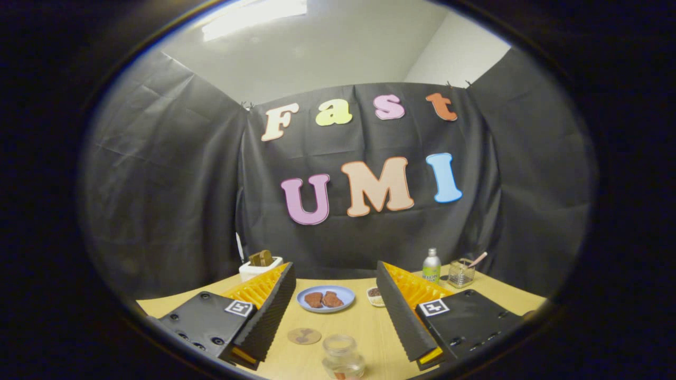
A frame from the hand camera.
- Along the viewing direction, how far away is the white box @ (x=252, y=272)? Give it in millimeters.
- Approximately 455 mm.
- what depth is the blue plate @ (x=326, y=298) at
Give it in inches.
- Approximately 19.4 in.
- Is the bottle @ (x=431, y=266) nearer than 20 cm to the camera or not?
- No.
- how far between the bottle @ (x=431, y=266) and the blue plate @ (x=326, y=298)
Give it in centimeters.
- Approximately 36.7 cm.
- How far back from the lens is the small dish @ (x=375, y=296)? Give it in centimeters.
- Approximately 47.8 cm.
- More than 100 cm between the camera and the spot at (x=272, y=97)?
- Yes.
